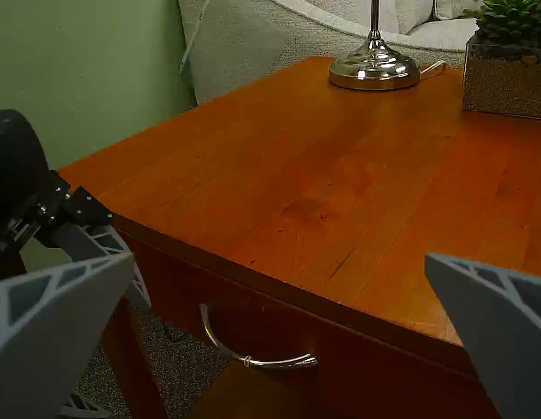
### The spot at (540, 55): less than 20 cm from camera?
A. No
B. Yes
A. No

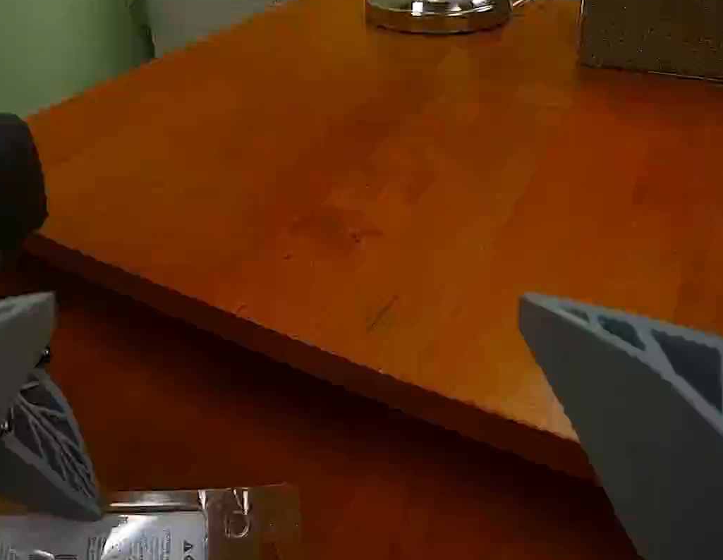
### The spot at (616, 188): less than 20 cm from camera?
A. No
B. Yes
A. No

